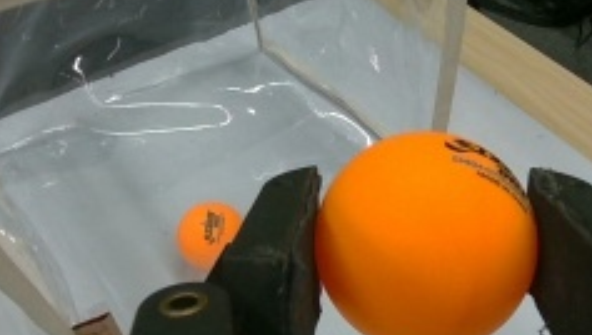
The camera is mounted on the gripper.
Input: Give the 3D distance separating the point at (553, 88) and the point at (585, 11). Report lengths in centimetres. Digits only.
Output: 128.0
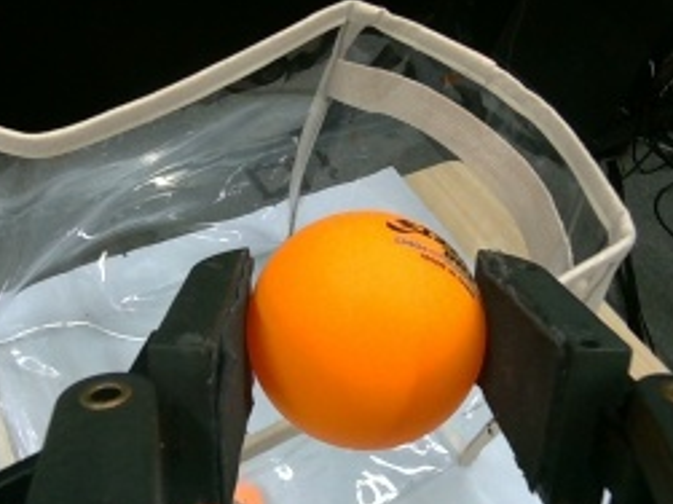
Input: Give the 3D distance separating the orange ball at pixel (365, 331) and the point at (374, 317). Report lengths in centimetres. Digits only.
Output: 0.2
